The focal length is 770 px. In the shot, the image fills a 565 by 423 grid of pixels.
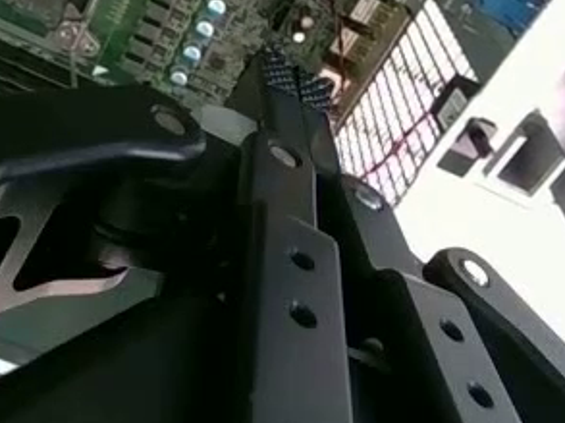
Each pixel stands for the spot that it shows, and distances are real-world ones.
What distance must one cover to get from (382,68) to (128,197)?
235 mm

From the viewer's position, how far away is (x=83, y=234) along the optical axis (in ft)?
0.361

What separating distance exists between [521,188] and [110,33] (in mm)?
216

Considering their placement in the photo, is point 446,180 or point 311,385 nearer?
point 311,385

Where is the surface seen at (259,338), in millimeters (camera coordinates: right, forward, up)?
(-2, 77, -13)

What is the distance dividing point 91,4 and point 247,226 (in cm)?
27.6

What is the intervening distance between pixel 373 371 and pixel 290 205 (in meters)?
0.026

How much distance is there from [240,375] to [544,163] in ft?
1.123

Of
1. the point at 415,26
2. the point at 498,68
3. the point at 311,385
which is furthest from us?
the point at 415,26

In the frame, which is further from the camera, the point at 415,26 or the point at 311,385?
the point at 415,26

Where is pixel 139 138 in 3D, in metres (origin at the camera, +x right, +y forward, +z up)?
(-0.020, 0.105, 0.010)

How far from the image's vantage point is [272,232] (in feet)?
0.314

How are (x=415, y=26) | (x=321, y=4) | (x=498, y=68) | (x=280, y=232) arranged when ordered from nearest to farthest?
(x=280, y=232), (x=498, y=68), (x=415, y=26), (x=321, y=4)

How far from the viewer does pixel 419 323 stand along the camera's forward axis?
0.093m

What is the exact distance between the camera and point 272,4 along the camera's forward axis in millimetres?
350

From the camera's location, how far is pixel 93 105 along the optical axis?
10.6 cm

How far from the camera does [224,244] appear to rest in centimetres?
10.4

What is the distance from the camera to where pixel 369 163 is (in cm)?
28.6

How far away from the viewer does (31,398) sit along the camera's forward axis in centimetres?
6.7

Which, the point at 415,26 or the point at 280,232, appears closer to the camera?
the point at 280,232

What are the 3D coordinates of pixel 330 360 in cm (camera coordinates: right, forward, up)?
(0.5, 8.0, -1.5)

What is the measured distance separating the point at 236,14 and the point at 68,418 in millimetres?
305

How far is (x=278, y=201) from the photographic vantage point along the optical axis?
0.108 m
